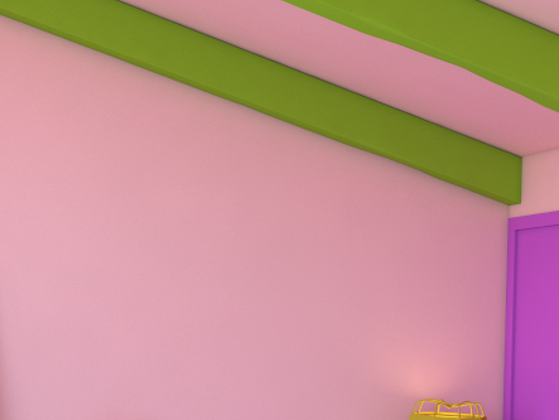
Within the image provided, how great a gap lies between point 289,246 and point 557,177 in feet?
5.13

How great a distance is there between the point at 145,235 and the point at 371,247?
1351 mm

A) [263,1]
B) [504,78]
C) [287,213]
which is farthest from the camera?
[287,213]

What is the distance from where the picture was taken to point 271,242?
639 cm

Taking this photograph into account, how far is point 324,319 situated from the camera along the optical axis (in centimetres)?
646

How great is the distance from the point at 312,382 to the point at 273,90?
168 cm

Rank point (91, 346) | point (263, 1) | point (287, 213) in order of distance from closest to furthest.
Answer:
1. point (263, 1)
2. point (91, 346)
3. point (287, 213)

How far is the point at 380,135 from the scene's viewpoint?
6.52m

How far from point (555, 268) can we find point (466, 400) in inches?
38.3

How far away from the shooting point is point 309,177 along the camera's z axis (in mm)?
6499

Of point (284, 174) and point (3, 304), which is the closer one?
point (3, 304)

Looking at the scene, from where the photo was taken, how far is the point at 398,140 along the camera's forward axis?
655 cm

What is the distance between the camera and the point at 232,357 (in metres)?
6.26

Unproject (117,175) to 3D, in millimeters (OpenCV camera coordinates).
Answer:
(-888, -186, 6132)

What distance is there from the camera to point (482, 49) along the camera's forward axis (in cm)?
479

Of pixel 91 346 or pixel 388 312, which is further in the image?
pixel 388 312

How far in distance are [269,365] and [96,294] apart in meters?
1.07

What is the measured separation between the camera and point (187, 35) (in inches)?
244

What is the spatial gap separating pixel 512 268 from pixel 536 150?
28.5 inches

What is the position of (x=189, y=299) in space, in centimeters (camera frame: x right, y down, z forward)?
(-50, 50, 621)

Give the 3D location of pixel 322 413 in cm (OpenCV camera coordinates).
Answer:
(25, 117, 640)

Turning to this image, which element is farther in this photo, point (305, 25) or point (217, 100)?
point (217, 100)

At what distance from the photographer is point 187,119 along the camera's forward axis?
6.29 meters
